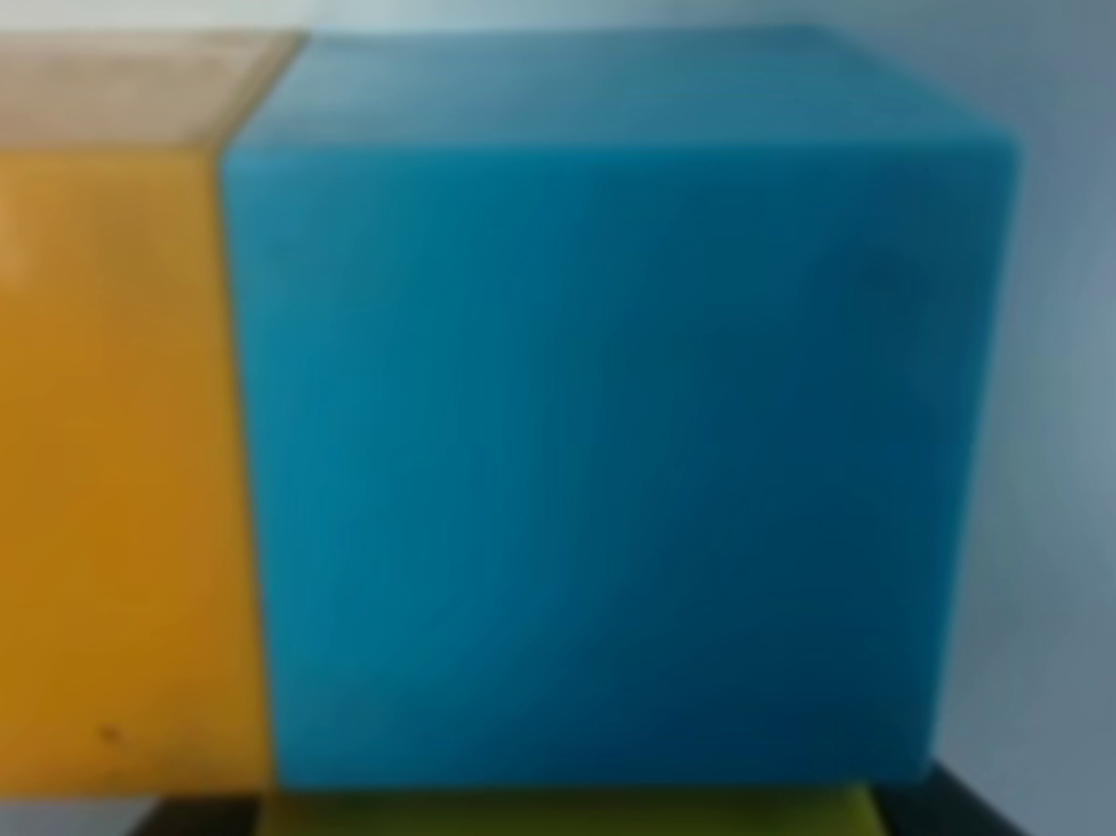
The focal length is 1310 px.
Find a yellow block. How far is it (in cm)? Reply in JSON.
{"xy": [20, 610], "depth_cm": 7.9}
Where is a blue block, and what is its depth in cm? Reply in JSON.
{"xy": [612, 315], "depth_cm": 7.2}
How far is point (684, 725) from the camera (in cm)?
8.2
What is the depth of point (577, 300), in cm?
7.1
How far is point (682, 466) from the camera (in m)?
0.075
